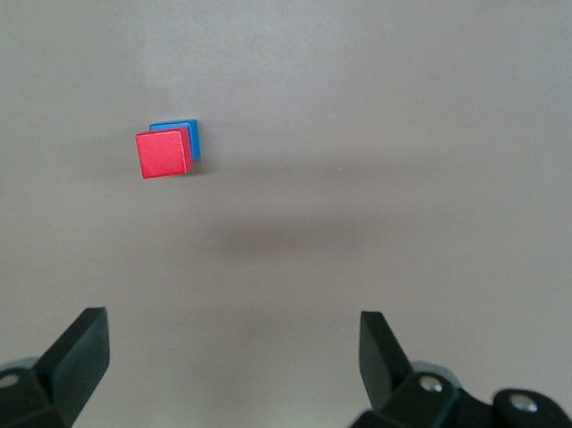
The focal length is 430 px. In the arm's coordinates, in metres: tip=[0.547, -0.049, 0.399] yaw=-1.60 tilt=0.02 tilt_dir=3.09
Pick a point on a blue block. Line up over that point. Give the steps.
Blue block: at (190, 128)
Going straight down, the gripper lands at: (255, 167)
Error right in the image: about -0.075 m
Error up in the image: about 0.054 m
Image right, in the arm's axes = (cos(yaw), sin(yaw)) = (cos(-1.60), sin(-1.60)) = (-0.029, -1.000)
Image up, in the arm's axes = (-sin(yaw), cos(yaw)) = (1.000, -0.029)
Move = error right * image right + error up * image up = -0.075 * (-0.029, -1.000) + 0.054 * (1.000, -0.029) = (0.056, 0.073) m
Target = tip + move = (0.547, -0.049) + (0.056, 0.073) = (0.603, 0.024) m
Distance to move = sqrt(0.056^2 + 0.073^2) = 0.092 m
Already lined up (within 0.02 m)? 0.092 >= 0.02, so no
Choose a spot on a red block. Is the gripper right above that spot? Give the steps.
Red block: at (164, 150)
Going straight down, the gripper lands at: (255, 167)
Error right in the image: about -0.093 m
Error up in the image: about 0.035 m
Image right, in the arm's axes = (cos(yaw), sin(yaw)) = (cos(-1.60), sin(-1.60)) = (-0.029, -1.000)
Image up, in the arm's axes = (-sin(yaw), cos(yaw)) = (1.000, -0.029)
Move = error right * image right + error up * image up = -0.093 * (-0.029, -1.000) + 0.035 * (1.000, -0.029) = (0.038, 0.092) m
Target = tip + move = (0.547, -0.049) + (0.038, 0.092) = (0.585, 0.043) m
Distance to move = sqrt(0.038^2 + 0.092^2) = 0.100 m
Lined up (within 0.02 m)? 0.100 >= 0.02, so no
